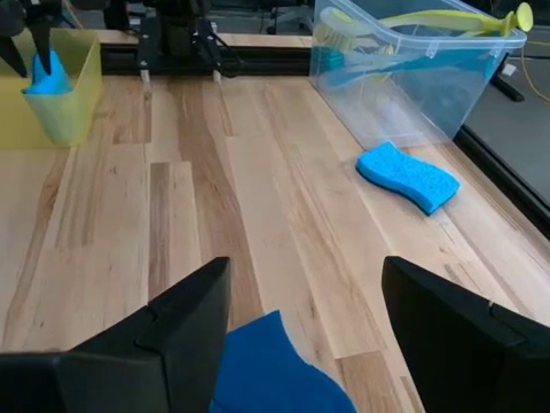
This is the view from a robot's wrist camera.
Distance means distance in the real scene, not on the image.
distance between the spot at pixel (400, 150) and the spot at pixel (276, 80) - 0.239 metres
additional distance the spot at pixel (545, 139) beyond the spot at pixel (400, 150) - 1.888 metres
distance camera to the spot at pixel (178, 343) - 0.064 metres
